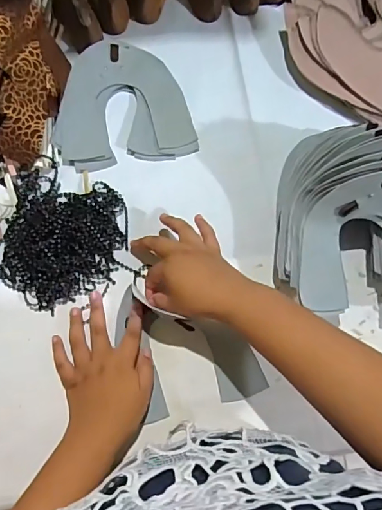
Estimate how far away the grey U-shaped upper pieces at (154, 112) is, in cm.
54.2
